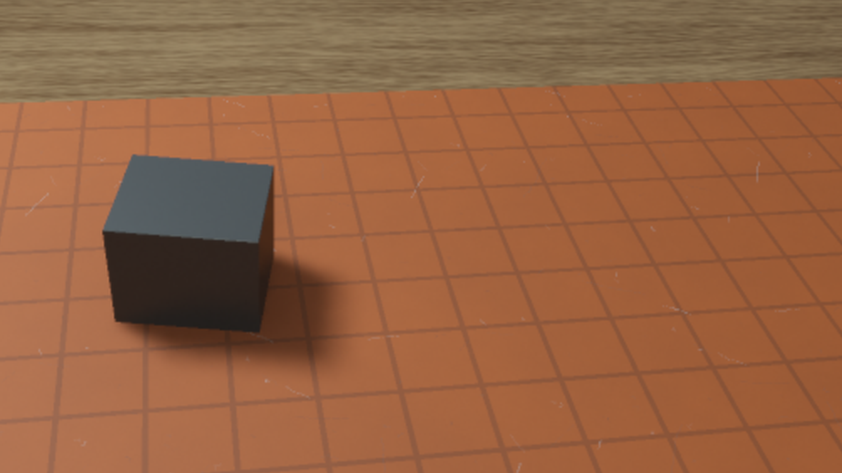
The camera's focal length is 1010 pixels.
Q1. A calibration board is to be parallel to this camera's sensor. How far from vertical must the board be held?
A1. 38 deg

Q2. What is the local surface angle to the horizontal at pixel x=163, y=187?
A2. 0 deg

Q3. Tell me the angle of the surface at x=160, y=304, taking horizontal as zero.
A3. 90 deg

